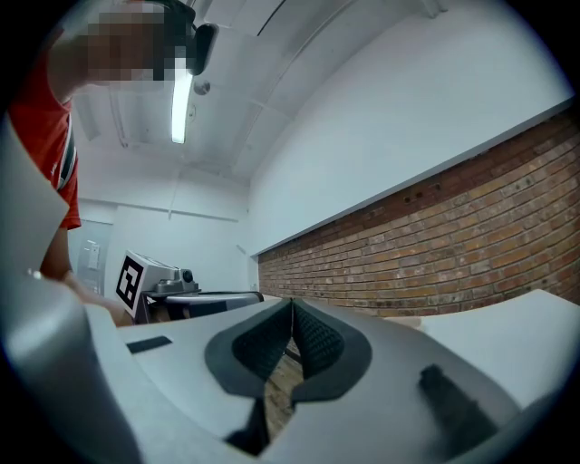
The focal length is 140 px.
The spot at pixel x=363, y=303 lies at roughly 0.842 m from the camera.
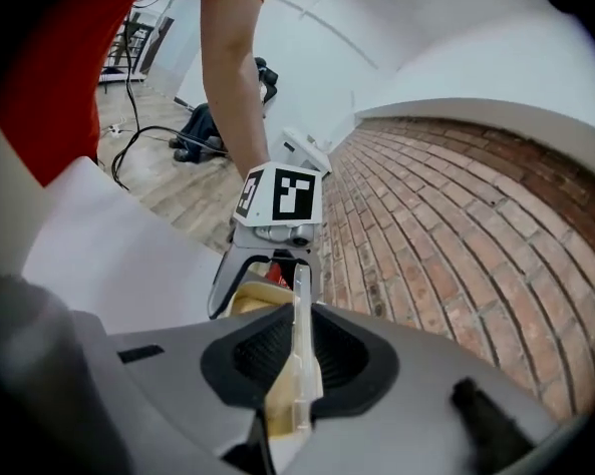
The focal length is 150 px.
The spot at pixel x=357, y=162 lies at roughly 1.015 m from the camera.
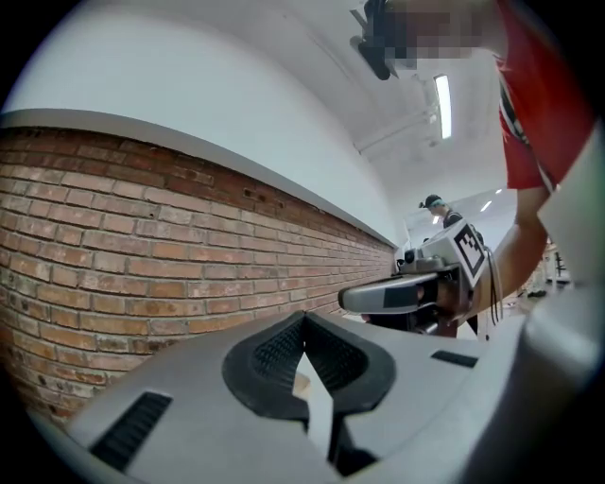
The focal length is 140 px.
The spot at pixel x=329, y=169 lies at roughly 0.998 m from the camera.
